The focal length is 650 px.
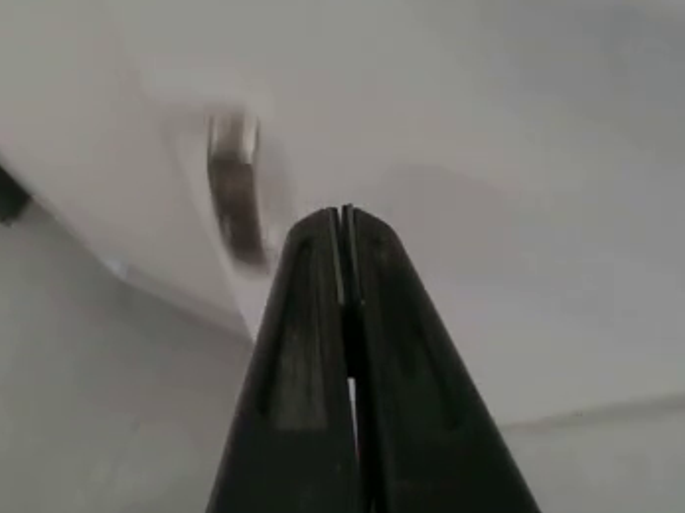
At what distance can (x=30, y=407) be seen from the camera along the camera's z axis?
0.834 meters

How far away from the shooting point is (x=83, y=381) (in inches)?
33.30

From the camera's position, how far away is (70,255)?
90.1cm

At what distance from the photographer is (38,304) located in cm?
87.8

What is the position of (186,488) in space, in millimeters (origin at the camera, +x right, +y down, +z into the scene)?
(-200, 297, 808)

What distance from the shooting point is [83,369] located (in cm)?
84.9

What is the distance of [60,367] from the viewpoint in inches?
33.50

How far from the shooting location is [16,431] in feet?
2.703

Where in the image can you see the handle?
[235, 188]

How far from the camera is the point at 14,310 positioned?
34.40 inches
